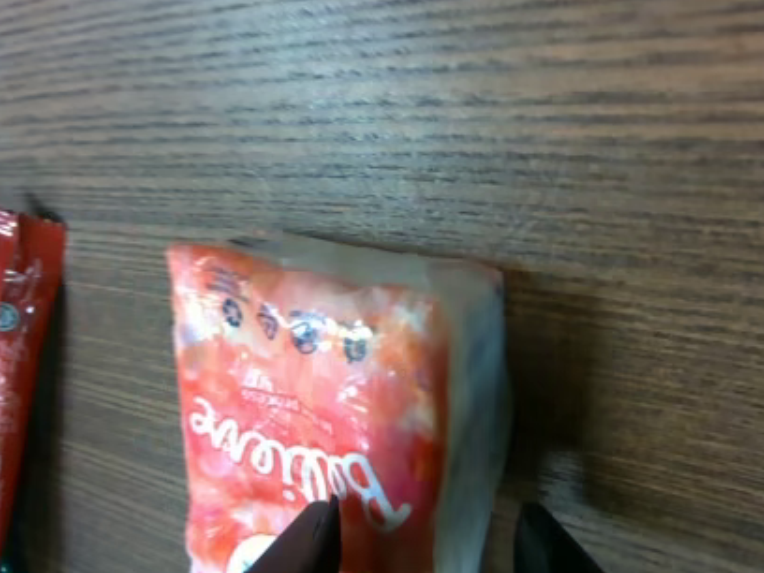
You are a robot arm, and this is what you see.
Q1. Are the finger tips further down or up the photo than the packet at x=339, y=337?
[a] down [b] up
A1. [a] down

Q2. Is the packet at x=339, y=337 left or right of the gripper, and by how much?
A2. left by 0.5 inches

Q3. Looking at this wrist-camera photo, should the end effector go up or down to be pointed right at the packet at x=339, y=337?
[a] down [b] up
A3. [b] up

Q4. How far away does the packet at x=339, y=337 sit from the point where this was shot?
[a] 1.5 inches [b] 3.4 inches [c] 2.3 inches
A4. [b] 3.4 inches

